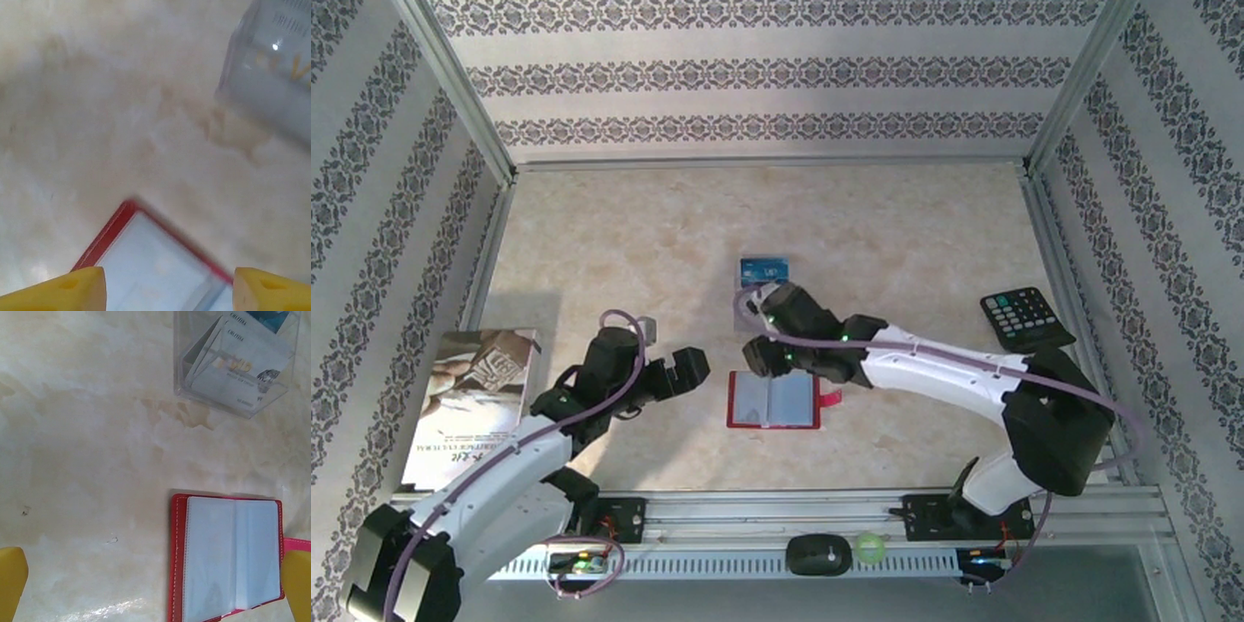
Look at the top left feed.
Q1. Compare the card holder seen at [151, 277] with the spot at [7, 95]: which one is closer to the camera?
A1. For the card holder seen at [151, 277] versus the spot at [7, 95], closer to the camera is the card holder seen at [151, 277].

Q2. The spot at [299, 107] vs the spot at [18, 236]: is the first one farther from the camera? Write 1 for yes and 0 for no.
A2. 0

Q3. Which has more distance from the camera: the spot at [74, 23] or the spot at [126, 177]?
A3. Of the spot at [126, 177] and the spot at [74, 23], the camera is farther from the spot at [74, 23].

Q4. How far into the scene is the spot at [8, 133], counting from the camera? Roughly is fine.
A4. From the lens, the spot at [8, 133] is about 0.24 meters away.

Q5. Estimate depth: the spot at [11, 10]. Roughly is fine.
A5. The distance between the camera and the spot at [11, 10] comes out to 0.26 meters.

